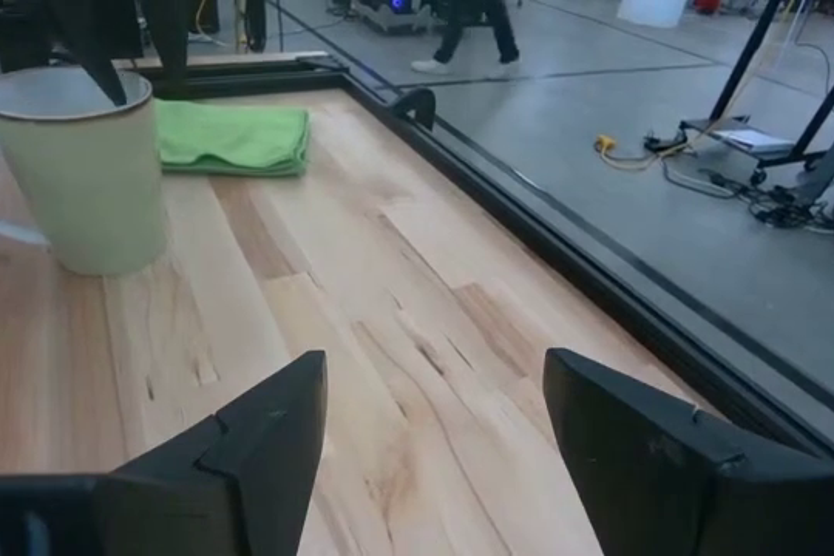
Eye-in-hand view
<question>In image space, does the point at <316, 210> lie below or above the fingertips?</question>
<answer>above</answer>
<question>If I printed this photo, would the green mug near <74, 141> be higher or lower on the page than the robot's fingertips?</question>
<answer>higher</answer>
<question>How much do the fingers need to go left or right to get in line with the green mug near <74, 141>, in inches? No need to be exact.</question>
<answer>left by 7</answer>
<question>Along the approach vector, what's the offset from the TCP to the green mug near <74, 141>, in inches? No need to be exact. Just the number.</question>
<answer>8</answer>
